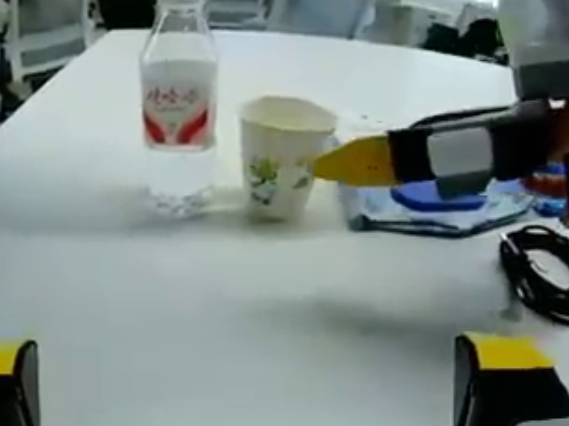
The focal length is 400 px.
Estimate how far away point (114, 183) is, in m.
0.340
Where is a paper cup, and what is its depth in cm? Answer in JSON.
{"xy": [283, 129], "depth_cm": 26.9}
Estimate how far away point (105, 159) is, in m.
0.376
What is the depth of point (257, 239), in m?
0.288
